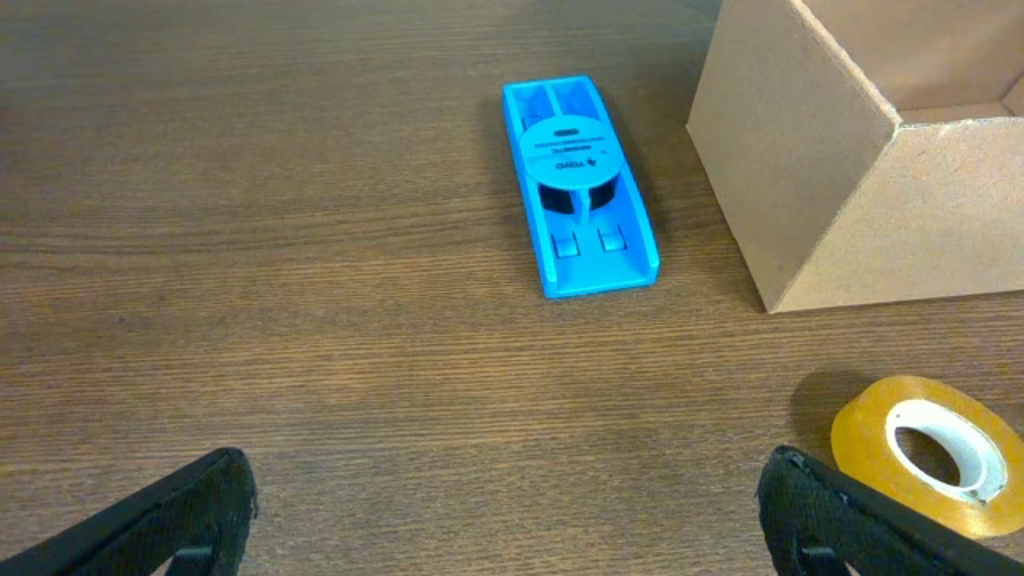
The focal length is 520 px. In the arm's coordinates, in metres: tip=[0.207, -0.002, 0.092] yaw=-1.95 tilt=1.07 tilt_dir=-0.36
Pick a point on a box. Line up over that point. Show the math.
Box: at (858, 122)
Going straight down, the gripper lands at: (521, 558)
Gap right in the image ≈ 0.111 m
Gap up in the image ≈ 0.112 m
Image right, in the arm's axes = (cos(yaw), sin(yaw)) = (cos(-1.95), sin(-1.95)) = (-0.370, -0.929)
Image up, in the arm's axes = (-sin(yaw), cos(yaw)) = (0.929, -0.370)
Move = gap right · image right + gap up · image up = 0.111 · (-0.370, -0.929) + 0.112 · (0.929, -0.370) = (0.063, -0.145) m
Target = tip + move = (0.207, -0.002) + (0.063, -0.145) = (0.270, -0.147) m
Distance to move = √(0.063² + (-0.145)²) = 0.158 m
Lined up to begin with (within 0.02 m)? 0.158 ≥ 0.02, so no
